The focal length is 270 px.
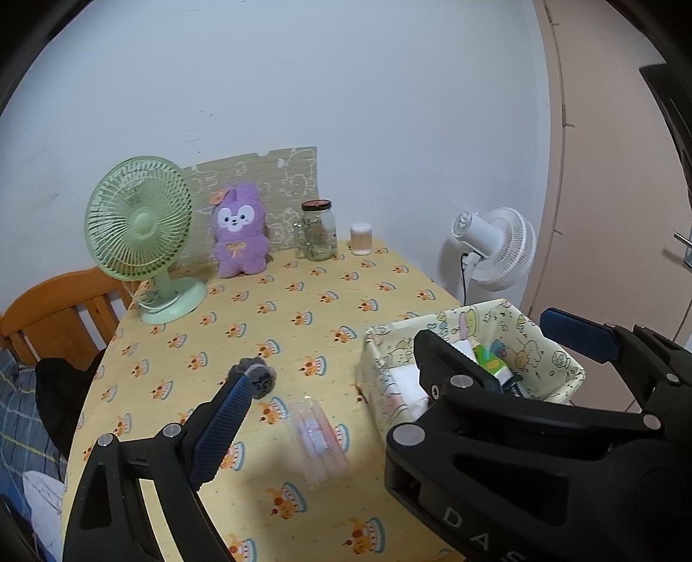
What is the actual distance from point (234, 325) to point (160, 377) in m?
0.161

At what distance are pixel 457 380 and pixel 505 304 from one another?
10.95 inches

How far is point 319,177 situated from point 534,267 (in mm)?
1102

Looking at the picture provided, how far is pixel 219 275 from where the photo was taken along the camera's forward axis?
1.934 ft

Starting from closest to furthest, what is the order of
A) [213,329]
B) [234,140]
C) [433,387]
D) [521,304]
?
[433,387] < [213,329] < [234,140] < [521,304]

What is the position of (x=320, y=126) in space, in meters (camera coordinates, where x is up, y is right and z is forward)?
(0.455, -0.074, 0.576)

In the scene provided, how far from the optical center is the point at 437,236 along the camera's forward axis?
2.873ft

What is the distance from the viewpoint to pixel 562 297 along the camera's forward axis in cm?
94.0

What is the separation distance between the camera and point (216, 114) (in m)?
0.467

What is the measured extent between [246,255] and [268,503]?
507 millimetres

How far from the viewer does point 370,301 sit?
1.581 ft

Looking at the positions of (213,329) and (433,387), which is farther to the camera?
(213,329)

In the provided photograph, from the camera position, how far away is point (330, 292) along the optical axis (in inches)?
20.25

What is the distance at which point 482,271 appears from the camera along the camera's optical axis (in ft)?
2.511

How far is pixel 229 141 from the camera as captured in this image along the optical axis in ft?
1.702

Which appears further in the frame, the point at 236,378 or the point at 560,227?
the point at 560,227

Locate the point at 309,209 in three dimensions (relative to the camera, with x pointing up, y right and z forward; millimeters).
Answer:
(212, -91, 580)

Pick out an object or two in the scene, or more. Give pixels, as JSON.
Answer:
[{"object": "clear plastic packet", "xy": [320, 441]}]
